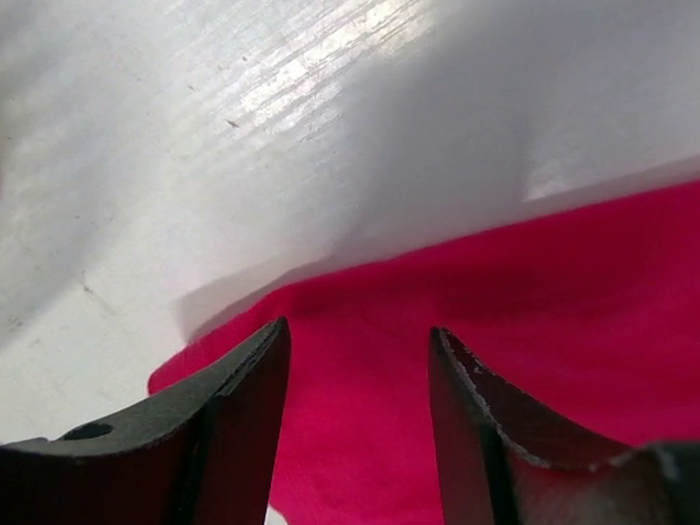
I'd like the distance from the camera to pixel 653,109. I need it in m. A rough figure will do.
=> 0.13 meters
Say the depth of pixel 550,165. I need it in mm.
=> 137 millimeters
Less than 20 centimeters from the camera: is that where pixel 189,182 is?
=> yes
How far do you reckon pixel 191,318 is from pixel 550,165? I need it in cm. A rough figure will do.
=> 12 centimeters
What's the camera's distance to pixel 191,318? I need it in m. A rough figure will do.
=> 0.18 meters
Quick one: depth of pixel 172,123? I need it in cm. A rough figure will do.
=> 15 centimeters
